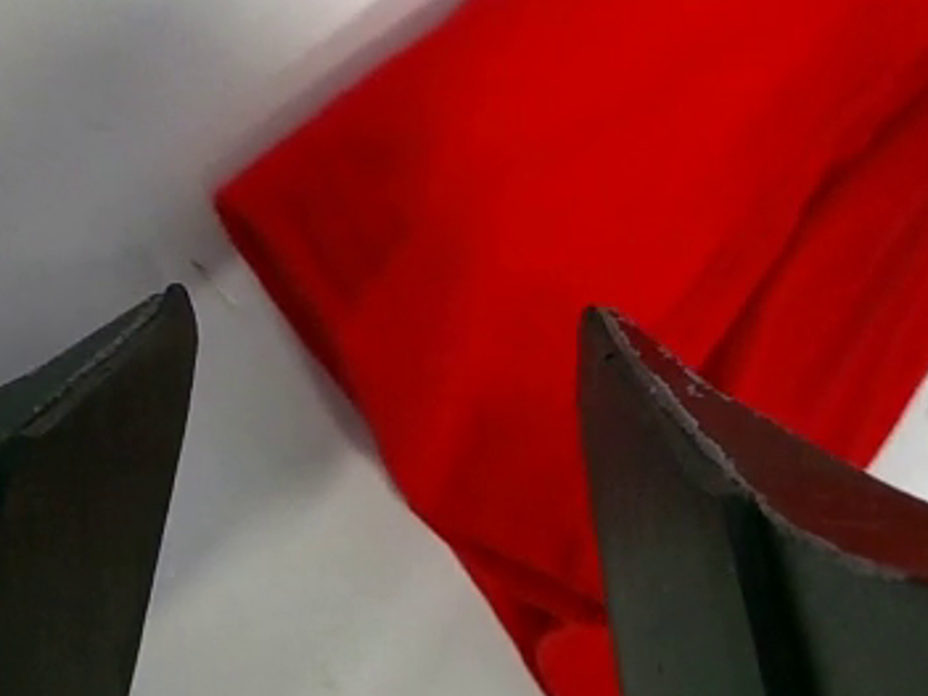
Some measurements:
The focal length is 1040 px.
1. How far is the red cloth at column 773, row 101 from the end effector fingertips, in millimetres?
Close to 147 mm.
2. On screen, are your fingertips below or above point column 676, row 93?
In the image, the fingertips are below point column 676, row 93.
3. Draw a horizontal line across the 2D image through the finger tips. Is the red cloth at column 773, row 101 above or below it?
In the 2D image, the red cloth at column 773, row 101 is above the finger tips.
